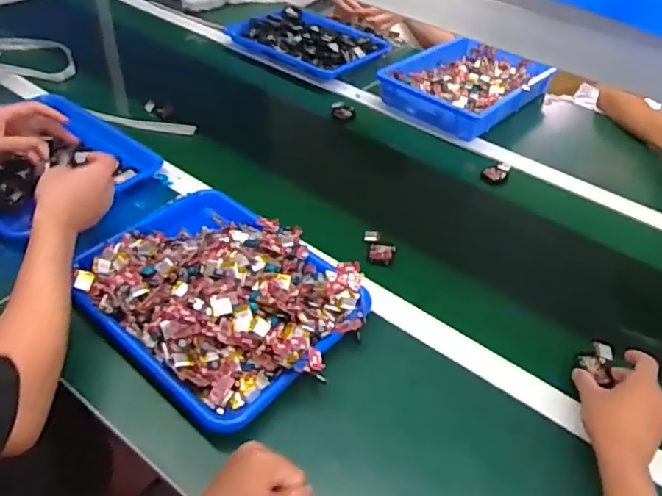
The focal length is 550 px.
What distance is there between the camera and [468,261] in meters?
1.40

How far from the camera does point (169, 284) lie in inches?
26.02

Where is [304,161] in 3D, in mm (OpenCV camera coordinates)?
(-60, -204, 1289)

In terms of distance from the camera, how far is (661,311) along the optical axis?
117.7 cm

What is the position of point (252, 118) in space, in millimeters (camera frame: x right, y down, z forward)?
(-167, -282, 1200)

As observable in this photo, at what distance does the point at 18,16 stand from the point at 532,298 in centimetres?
149.7

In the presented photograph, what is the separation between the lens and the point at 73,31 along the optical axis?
152.4cm

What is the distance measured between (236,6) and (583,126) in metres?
0.90

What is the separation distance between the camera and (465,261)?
4.583ft

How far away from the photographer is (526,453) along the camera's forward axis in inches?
23.22

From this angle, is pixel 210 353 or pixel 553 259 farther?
pixel 553 259

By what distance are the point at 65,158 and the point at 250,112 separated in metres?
0.51

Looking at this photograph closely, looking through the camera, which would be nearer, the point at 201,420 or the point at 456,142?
the point at 201,420

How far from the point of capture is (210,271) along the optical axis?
2.113 feet

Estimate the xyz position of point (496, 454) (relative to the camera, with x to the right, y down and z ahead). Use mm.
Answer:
(179, 221, 595)

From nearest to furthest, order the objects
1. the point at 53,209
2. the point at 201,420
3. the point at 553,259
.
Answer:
the point at 201,420
the point at 53,209
the point at 553,259

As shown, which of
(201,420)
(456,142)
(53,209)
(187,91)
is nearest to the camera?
(201,420)

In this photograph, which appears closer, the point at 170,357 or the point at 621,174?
the point at 170,357

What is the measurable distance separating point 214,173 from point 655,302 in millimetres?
1009

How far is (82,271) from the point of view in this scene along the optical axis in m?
0.68

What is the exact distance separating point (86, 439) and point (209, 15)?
3.266 ft

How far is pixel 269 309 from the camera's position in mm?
641

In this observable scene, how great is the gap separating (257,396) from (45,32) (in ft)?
4.43
